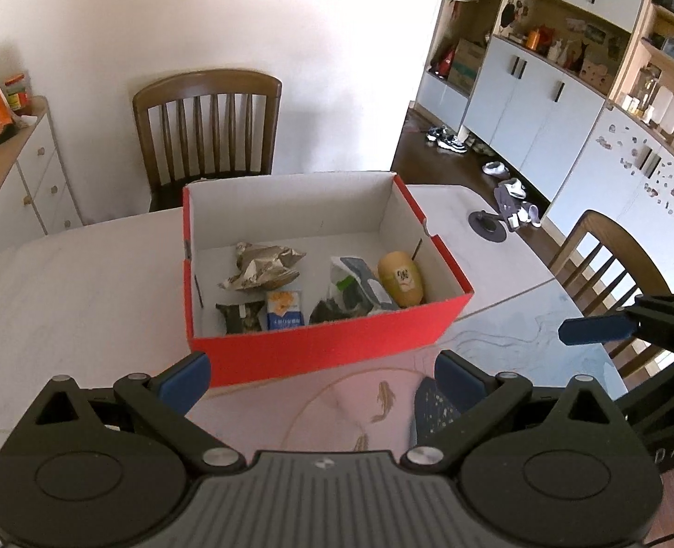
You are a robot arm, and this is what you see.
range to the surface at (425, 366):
41.2 centimeters
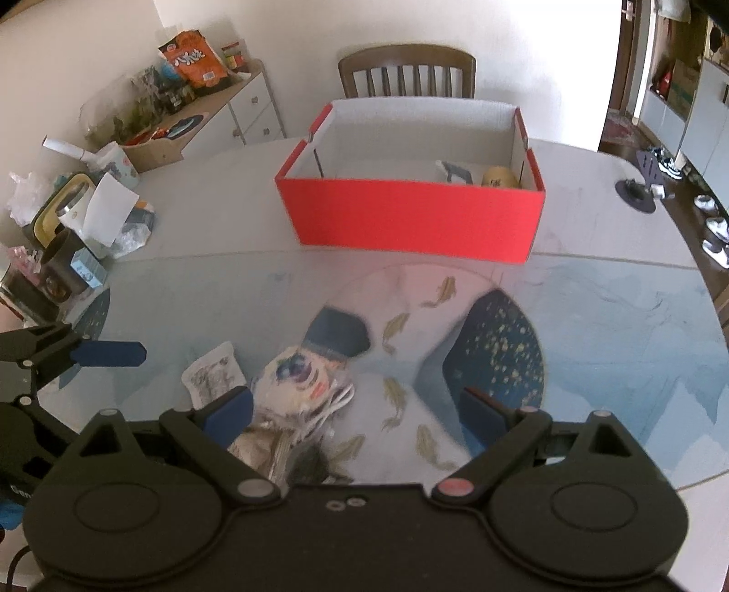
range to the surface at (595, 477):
5.2 centimeters
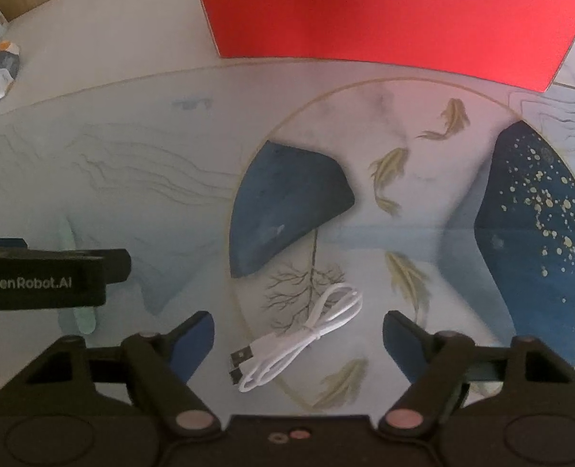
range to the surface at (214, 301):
20.2 centimeters
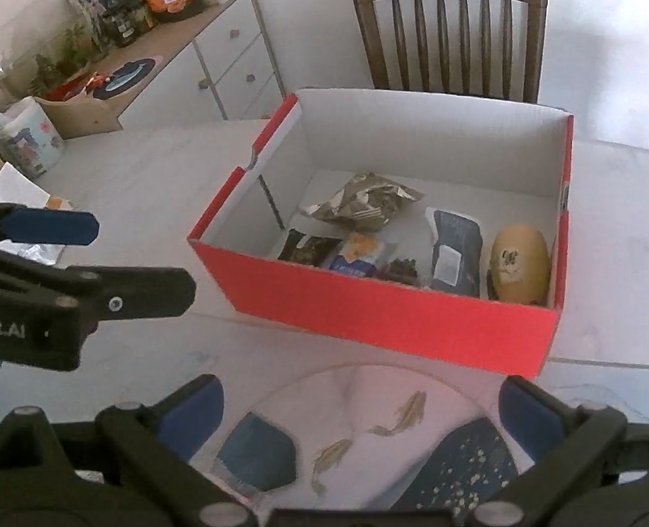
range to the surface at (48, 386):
41.3 centimeters
